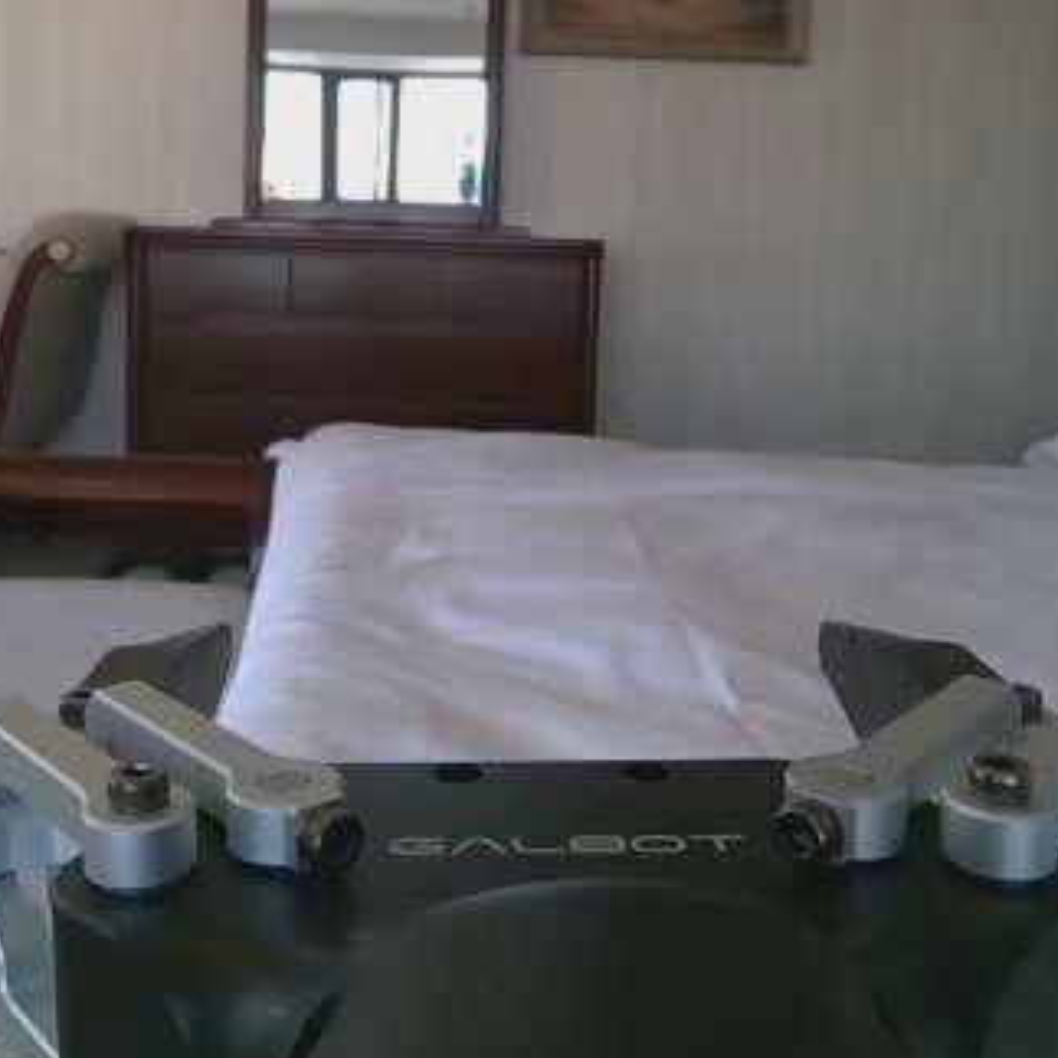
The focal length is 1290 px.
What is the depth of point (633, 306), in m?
3.595
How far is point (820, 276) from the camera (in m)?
3.606
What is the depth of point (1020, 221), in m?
3.609
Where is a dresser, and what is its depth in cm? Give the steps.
Position in the image: (273, 329)
Opposite edges: (129, 339), (594, 339)
Size in pixels = 594 - 129 = 465 px
Actual size ≈ 111.1 cm
Depth = focal length * actual size / size in pixels = 1290 * 111.1 / 465 = 308.2 cm
